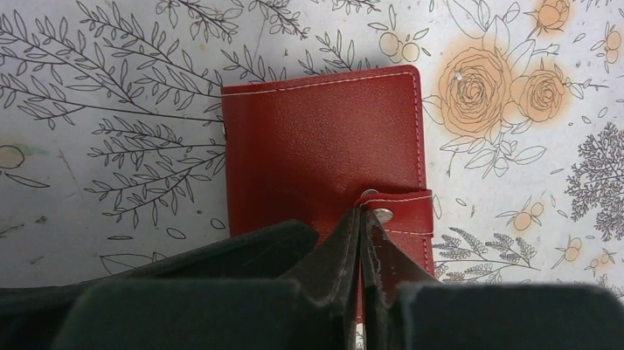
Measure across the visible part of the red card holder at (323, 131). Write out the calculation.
Real size ≈ 7.8 cm
Opposite edges: (226, 186), (424, 168)
Apparent size = √((424 − 226)² + (186 − 168)²) = 199 px
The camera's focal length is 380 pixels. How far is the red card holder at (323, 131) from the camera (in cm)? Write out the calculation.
Depth = focal length × real size / apparent size = 380 × 7.8 / 199 = 14.9 cm
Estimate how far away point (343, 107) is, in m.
0.143
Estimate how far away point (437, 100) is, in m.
0.171
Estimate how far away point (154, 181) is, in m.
0.138
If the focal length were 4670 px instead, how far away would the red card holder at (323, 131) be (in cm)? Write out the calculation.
Depth = focal length × real size / apparent size = 4670 × 7.8 / 199 = 183.0 cm
